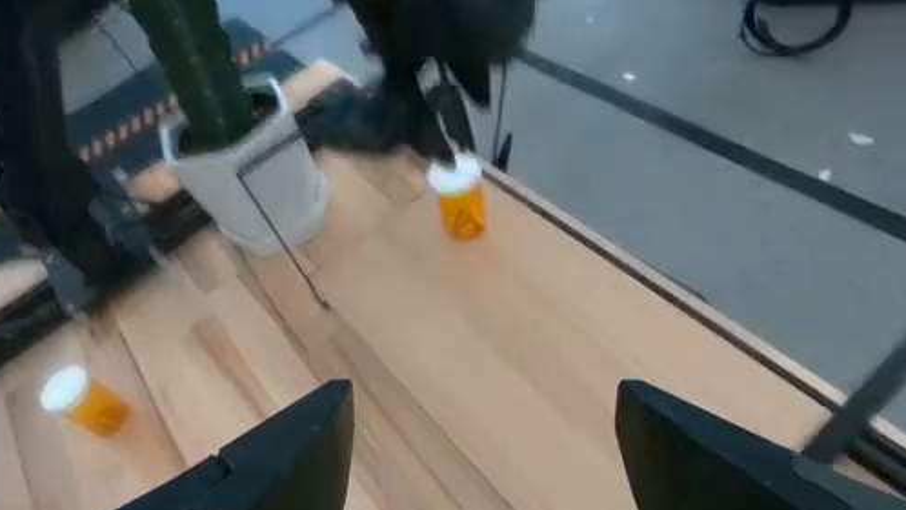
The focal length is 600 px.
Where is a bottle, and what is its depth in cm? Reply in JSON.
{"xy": [453, 179], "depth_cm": 50.2}
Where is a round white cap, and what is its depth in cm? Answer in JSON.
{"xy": [66, 387], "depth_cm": 52.5}
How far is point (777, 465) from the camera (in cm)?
7.2
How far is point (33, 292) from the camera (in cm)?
69.1
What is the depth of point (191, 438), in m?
0.544
